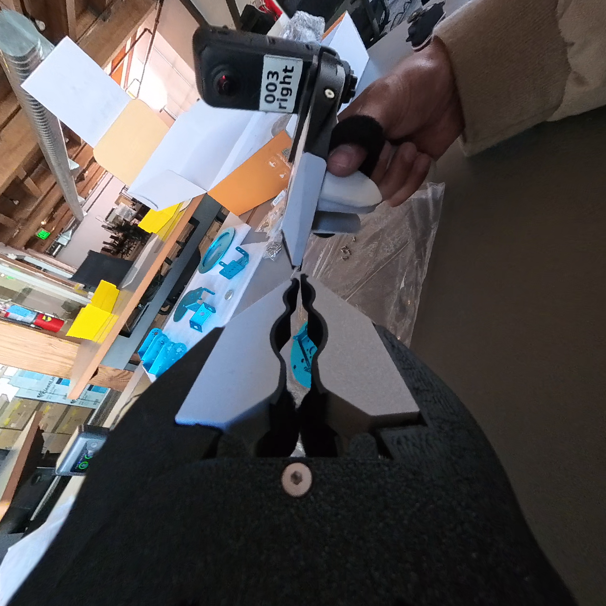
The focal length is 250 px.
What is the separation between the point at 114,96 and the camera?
3.323ft

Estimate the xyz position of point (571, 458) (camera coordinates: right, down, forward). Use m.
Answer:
(0.123, 0.071, 0.117)

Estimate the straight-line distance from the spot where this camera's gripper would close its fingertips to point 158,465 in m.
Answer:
0.114

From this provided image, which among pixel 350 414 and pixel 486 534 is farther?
pixel 350 414

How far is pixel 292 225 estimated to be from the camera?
15.2cm

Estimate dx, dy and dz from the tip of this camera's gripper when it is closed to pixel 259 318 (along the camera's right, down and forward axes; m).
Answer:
(-0.017, 0.021, -0.053)

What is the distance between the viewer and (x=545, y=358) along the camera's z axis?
0.452 ft

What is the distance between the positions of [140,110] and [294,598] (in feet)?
4.974

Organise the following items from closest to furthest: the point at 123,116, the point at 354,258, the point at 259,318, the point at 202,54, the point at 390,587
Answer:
the point at 390,587 < the point at 259,318 < the point at 202,54 < the point at 354,258 < the point at 123,116

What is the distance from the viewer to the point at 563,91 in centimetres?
16.8

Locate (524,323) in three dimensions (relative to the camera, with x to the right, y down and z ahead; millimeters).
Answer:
(132, 12, 151)

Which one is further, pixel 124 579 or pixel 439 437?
pixel 439 437

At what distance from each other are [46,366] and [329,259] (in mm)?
2643

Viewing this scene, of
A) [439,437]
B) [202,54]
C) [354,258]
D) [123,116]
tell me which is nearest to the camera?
[439,437]

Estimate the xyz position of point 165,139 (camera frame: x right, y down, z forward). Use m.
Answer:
(-0.426, -0.507, 0.789)

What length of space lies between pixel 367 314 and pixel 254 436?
0.583 feet

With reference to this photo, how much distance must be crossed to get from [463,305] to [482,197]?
9.8 centimetres

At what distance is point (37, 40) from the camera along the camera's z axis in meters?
2.919

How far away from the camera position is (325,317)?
0.101 meters

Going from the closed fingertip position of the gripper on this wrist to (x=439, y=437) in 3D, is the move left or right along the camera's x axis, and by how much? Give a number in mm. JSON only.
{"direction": "right", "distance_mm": 33}

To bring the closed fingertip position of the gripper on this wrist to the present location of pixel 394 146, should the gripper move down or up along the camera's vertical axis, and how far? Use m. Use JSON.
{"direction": "up", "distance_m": 0.106}

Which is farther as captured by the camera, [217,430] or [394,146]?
[394,146]

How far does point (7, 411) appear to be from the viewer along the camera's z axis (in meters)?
2.951

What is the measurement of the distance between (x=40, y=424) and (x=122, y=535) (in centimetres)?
464.6

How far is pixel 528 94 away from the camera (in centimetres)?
17.4

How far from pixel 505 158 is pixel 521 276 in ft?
0.377

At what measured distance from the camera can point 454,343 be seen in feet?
0.563
